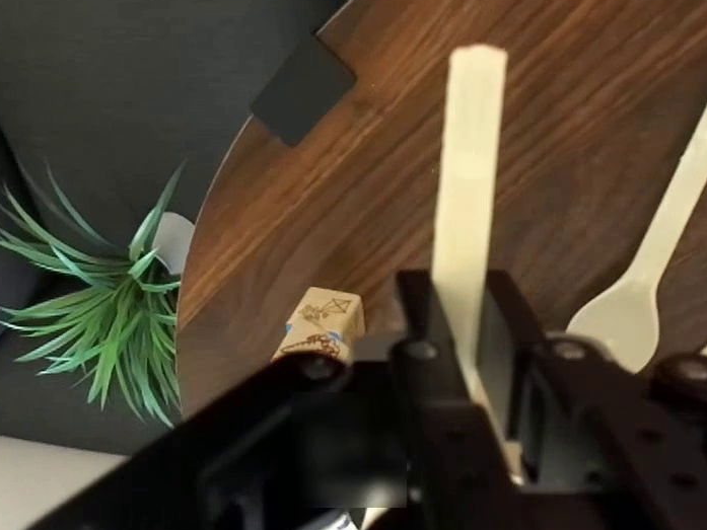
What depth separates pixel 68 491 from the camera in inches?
54.33

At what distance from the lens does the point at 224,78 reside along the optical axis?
3.327 ft

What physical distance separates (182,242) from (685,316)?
36.81 inches

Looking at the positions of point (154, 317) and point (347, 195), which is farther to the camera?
point (154, 317)

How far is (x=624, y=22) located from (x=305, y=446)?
0.702 feet

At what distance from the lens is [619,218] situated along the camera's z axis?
1.009 feet

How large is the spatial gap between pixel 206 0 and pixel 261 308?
2.246 feet

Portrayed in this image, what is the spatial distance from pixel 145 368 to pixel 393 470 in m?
1.04

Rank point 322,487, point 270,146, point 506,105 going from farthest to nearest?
point 270,146 > point 506,105 > point 322,487

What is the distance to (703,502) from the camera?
8.7 centimetres

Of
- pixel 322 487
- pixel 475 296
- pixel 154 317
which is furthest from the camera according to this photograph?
pixel 154 317

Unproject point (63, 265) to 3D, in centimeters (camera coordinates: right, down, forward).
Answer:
(-42.7, 0.0, 107.5)

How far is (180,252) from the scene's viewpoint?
1153 millimetres

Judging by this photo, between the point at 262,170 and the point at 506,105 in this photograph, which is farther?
the point at 262,170

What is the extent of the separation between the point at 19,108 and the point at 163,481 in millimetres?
1228

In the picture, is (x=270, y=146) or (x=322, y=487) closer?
(x=322, y=487)

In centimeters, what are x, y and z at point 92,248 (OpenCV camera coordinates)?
(-40.4, -2.5, 113.2)

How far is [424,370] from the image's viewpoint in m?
0.12

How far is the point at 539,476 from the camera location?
0.13m

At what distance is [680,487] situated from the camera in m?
0.09

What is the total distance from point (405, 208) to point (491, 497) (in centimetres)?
25.7

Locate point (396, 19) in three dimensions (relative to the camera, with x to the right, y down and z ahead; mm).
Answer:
(16, -97, 290)

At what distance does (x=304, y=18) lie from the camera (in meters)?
0.94
